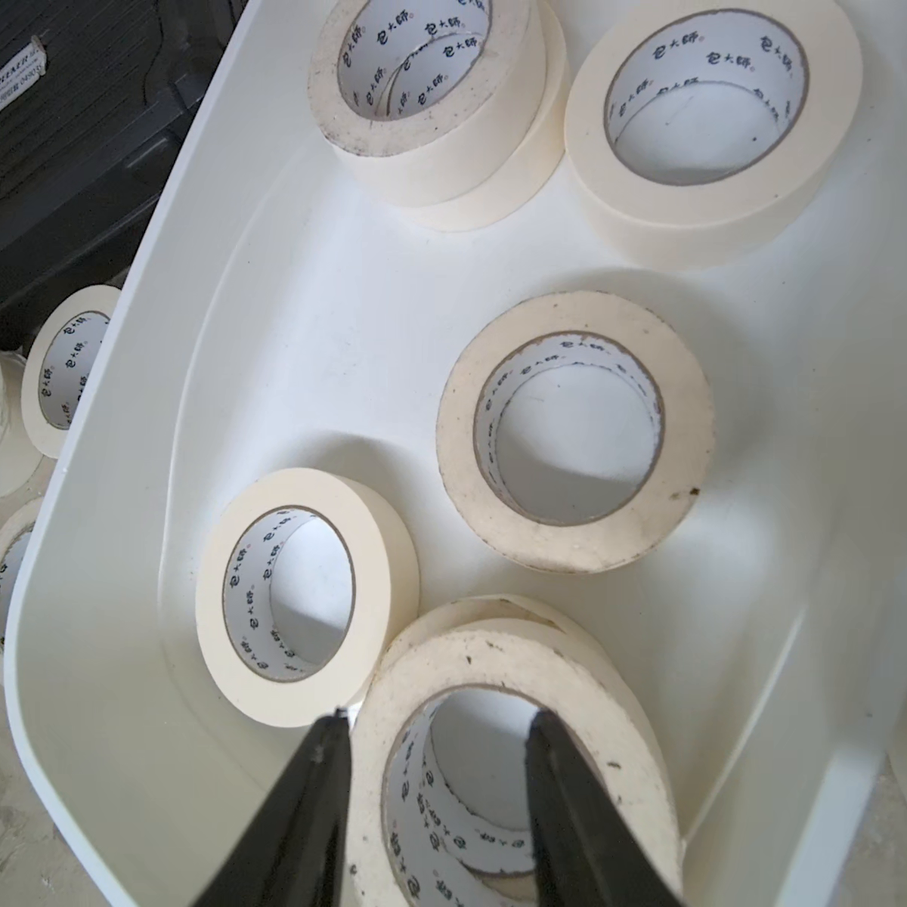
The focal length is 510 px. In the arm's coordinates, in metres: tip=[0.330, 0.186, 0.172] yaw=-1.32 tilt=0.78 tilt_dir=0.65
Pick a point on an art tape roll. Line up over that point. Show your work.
Art tape roll: pixel (688, 215)
Where the gripper would land: (524, 674)
Error right in the image ≈ 0.071 m
Error up in the image ≈ 0.171 m
Image right, in the arm's axes = (cos(yaw), sin(yaw)) = (cos(-1.32), sin(-1.32)) = (0.248, -0.969)
Image up, in the arm's axes = (-sin(yaw), cos(yaw)) = (0.969, 0.248)
Move = error right · image right + error up · image up = 0.071 · (0.248, -0.969) + 0.171 · (0.969, 0.248) = (0.183, -0.026) m
New position = tip + move = (0.330, 0.186) + (0.183, -0.026) = (0.513, 0.160) m
Distance to move = √(0.183² + (-0.026)²) = 0.185 m
Already lined up (within 0.02 m)? 0.185 ≥ 0.02, so no
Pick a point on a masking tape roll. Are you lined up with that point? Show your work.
Masking tape roll: pixel (69, 338)
Where the gripper would land: (524, 674)
Error right in the image ≈ -0.335 m
Error up in the image ≈ 0.190 m
Image right, in the arm's axes = (cos(yaw), sin(yaw)) = (cos(-1.32), sin(-1.32)) = (0.248, -0.969)
Image up, in the arm's axes = (-sin(yaw), cos(yaw)) = (0.969, 0.248)
Move = error right · image right + error up · image up = -0.335 · (0.248, -0.969) + 0.190 · (0.969, 0.248) = (0.101, 0.372) m
New position = tip + move = (0.330, 0.186) + (0.101, 0.372) = (0.431, 0.558) m
Distance to move = √(0.101² + 0.372²) = 0.385 m
Lined up (within 0.02 m)? 0.385 ≥ 0.02, so no
